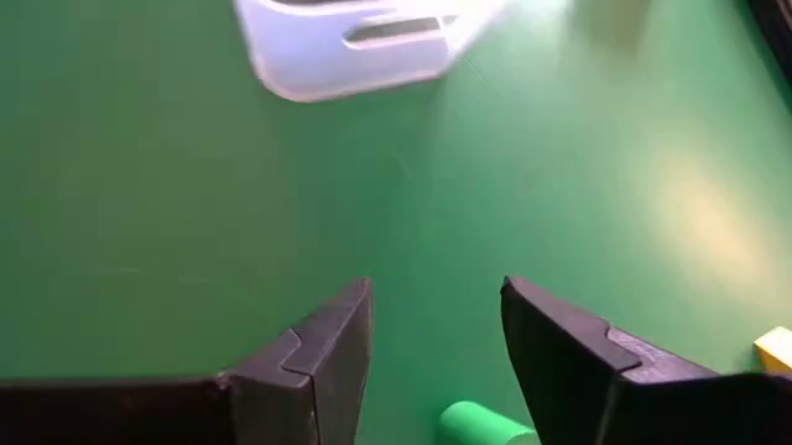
(1) Work out how much the end effector should move sideways and vertically to point at the green cylinder block at (482, 424).
Solution: 2.5 cm right, 9.7 cm down
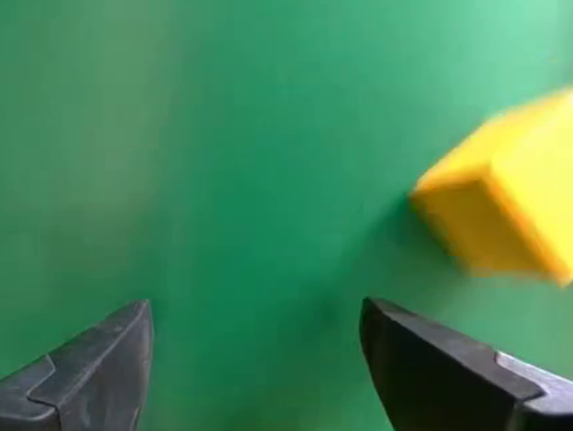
(2) Work out how much the end effector should move sideways and vertically to point at the yellow block at (531, 185).
Solution: 5.0 cm right, 3.6 cm up
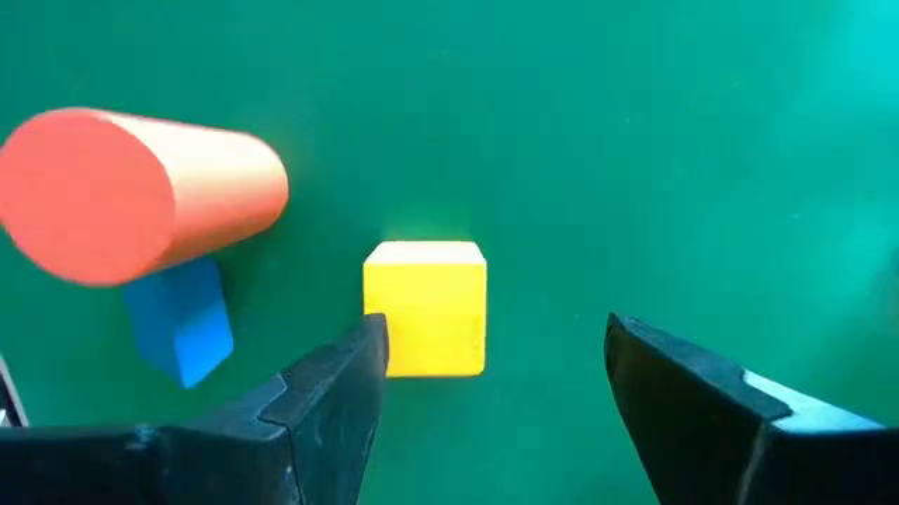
(3) Work out how much the end effector should move sideways and vertically to point at the orange cylinder.
Solution: 6.2 cm left, 3.9 cm up
